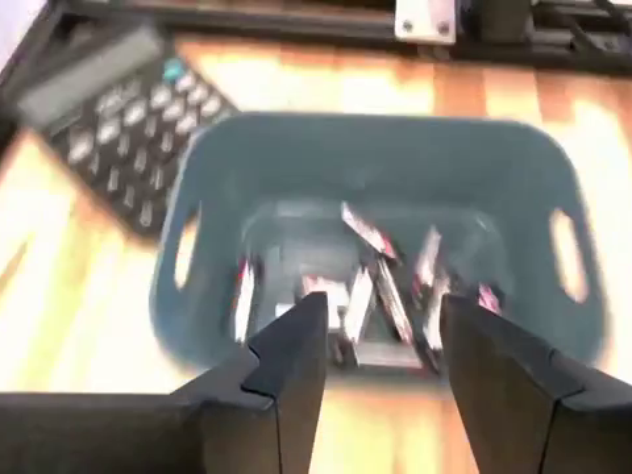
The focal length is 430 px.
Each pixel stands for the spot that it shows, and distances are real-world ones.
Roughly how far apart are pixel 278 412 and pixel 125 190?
253 millimetres

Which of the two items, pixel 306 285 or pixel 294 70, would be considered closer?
pixel 306 285

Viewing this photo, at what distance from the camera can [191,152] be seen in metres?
0.223

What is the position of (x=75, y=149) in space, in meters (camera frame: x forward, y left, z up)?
(0.287, 0.155, 0.057)

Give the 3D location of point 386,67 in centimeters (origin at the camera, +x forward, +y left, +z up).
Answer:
(35.0, -5.8, 14.0)

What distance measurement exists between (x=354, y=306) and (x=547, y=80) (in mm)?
259

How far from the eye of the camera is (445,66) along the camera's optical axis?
350 millimetres

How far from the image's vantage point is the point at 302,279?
0.867 feet

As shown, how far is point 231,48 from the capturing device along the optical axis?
361mm

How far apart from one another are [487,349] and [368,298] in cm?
17.1

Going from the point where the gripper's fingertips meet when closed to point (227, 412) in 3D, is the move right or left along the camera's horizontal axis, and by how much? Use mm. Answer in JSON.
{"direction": "left", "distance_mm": 27}

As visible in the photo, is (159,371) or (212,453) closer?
(212,453)

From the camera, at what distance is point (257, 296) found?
26.0 cm

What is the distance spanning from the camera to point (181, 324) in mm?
203

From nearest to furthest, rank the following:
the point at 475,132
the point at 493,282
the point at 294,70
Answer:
the point at 475,132, the point at 493,282, the point at 294,70

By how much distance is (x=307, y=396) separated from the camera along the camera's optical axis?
0.261ft

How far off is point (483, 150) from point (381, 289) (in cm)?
10.1

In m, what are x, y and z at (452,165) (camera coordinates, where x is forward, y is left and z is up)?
(0.256, -0.083, 0.044)

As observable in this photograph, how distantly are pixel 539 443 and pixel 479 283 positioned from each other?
0.690 feet

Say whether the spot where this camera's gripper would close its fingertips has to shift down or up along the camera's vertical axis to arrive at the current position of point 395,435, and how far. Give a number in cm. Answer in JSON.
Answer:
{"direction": "down", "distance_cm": 8.7}

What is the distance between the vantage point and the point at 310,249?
0.901ft

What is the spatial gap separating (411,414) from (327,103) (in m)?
0.230

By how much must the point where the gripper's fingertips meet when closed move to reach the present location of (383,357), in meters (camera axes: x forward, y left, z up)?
(0.125, -0.019, -0.046)

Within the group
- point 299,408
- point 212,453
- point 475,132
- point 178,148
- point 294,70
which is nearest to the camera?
point 212,453

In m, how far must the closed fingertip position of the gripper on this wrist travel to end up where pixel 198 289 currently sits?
0.145

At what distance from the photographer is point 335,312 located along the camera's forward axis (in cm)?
24.6

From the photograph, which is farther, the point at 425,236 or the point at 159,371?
the point at 425,236
